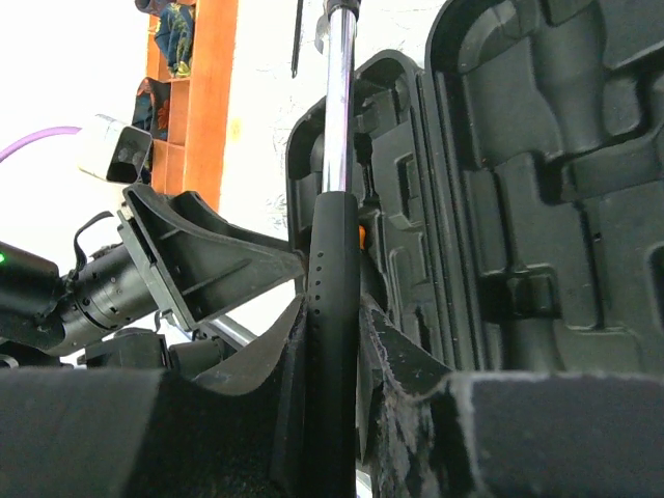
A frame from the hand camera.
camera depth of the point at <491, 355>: 7.9 inches
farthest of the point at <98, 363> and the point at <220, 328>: The point at <220, 328>
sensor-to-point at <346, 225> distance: 5.0 inches
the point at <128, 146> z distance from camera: 11.4 inches
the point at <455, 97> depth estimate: 8.5 inches
